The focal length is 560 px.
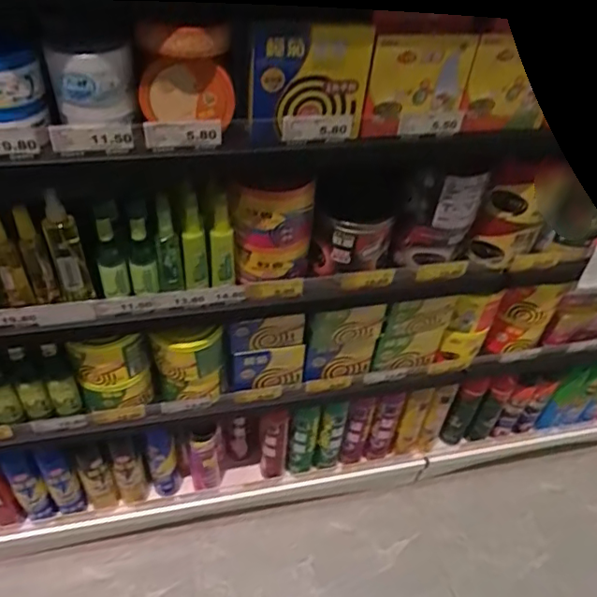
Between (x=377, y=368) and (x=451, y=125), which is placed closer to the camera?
(x=451, y=125)

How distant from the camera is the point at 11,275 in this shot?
815 millimetres

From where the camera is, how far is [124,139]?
0.714m

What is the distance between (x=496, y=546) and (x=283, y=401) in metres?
0.784

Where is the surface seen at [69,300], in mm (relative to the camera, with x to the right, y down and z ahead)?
(-344, 4, 842)

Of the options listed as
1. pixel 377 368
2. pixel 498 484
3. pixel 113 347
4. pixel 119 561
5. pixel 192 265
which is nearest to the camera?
pixel 192 265

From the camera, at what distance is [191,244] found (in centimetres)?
84.0

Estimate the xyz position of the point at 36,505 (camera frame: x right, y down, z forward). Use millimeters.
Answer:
(-568, 449, 1212)

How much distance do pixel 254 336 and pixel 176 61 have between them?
0.490 meters

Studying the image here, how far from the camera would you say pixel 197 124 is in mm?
710

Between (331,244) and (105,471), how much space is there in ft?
2.284

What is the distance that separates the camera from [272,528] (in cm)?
144.1

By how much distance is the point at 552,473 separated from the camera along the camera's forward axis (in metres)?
1.643

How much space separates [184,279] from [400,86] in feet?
1.387

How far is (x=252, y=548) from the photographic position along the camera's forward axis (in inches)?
55.11

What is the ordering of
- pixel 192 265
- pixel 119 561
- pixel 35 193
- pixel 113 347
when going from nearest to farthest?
pixel 35 193, pixel 192 265, pixel 113 347, pixel 119 561

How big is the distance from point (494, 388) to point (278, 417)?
0.554 m

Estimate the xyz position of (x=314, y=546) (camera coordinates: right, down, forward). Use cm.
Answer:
(4.1, 62.7, 141.3)

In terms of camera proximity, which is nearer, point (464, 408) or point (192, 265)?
point (192, 265)

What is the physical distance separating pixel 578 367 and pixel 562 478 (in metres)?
0.423

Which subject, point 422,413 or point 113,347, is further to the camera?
point 422,413

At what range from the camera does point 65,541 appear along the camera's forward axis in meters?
1.312

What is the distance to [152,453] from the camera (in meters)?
1.192
